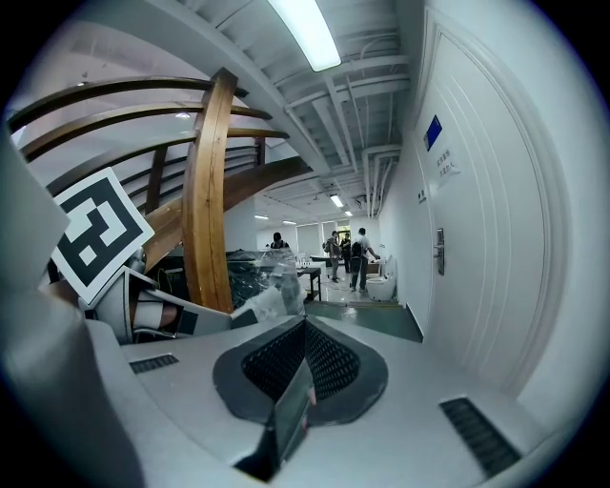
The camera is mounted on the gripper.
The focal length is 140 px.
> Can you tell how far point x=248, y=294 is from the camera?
108cm.
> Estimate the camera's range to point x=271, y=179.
Roughly 122cm.
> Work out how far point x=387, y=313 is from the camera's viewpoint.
Roughly 184cm from the viewpoint.
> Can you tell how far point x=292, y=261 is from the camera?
The camera is 145cm from point x=292, y=261.
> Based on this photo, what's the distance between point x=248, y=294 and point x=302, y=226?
Close to 393cm.
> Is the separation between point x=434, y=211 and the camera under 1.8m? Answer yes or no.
Yes.
